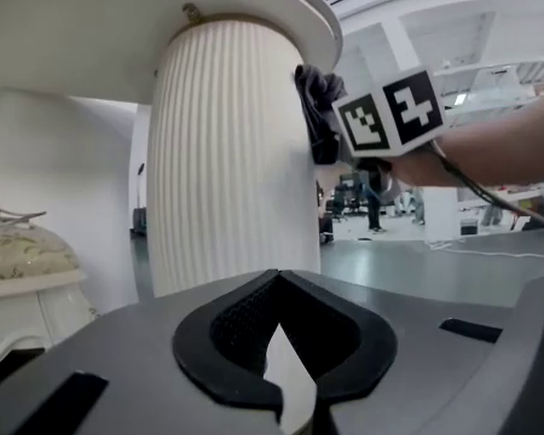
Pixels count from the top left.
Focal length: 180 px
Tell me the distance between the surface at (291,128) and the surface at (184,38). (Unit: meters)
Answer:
0.216 m
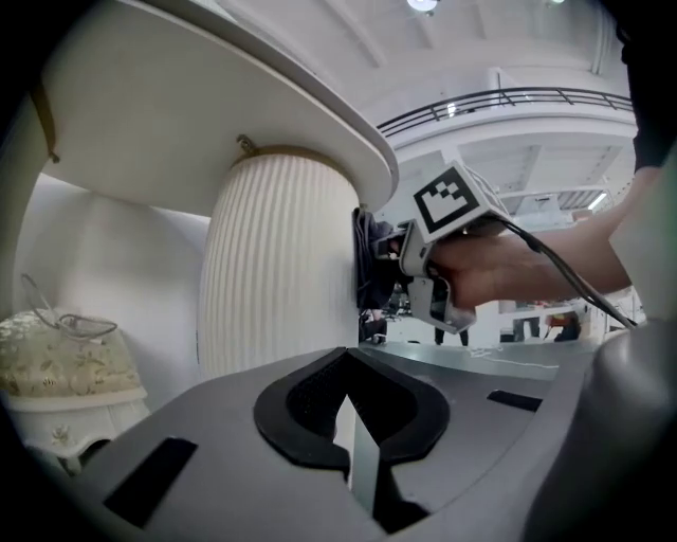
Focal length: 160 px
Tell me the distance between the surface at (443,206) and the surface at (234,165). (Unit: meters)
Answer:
0.308 m
